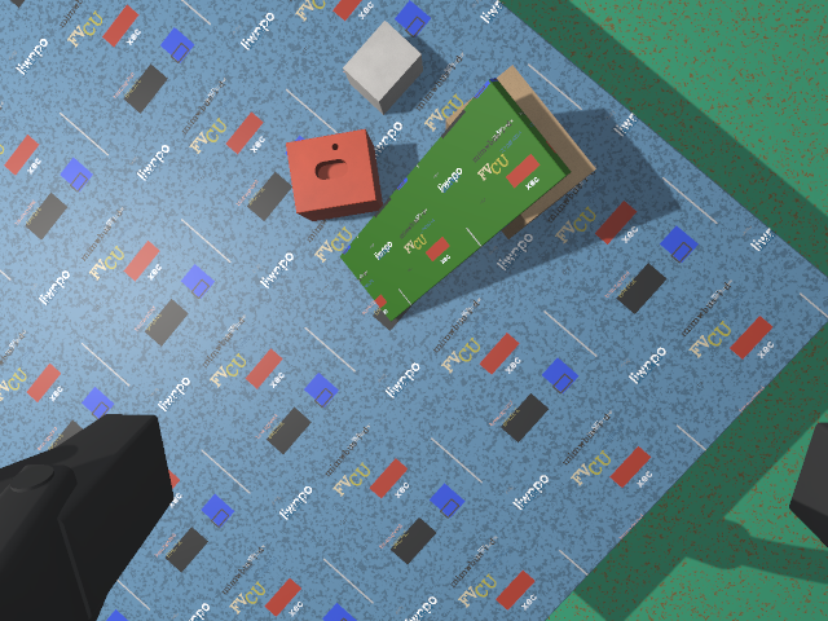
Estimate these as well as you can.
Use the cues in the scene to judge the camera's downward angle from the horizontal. Around 86°
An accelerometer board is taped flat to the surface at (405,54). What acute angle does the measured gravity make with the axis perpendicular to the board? Around 0°
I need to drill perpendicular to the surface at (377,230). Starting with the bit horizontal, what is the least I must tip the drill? Around 49°
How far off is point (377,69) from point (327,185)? Around 12 cm
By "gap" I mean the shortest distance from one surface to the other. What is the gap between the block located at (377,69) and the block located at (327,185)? Around 3 cm
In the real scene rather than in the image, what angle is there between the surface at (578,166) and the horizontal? Around 0°
